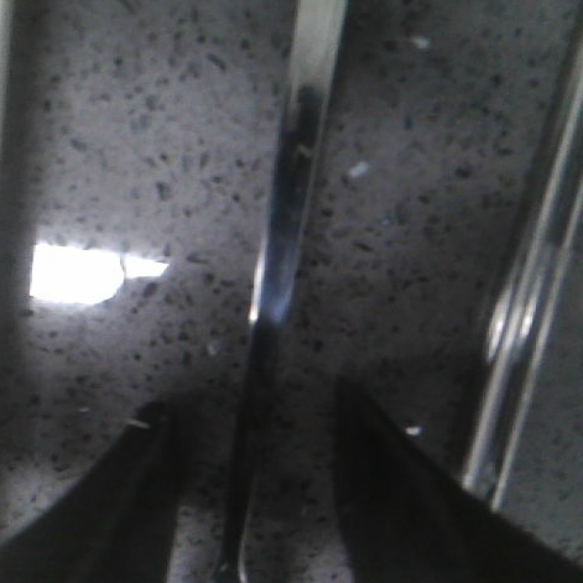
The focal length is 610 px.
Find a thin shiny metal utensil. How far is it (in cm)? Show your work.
Position in the image: (525, 310)
Edges: (520, 240), (570, 253)
Span in pixels = sqrt((570 - 520)^2 + (253 - 240)^2) = 52 px
Actual span: about 1.0 cm
Distance from the camera = focal length * actual span / span in pixels = 610 * 1.0 / 52 = 11.7 cm
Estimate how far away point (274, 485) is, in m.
0.128
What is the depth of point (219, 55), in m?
0.110
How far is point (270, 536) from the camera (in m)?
0.131
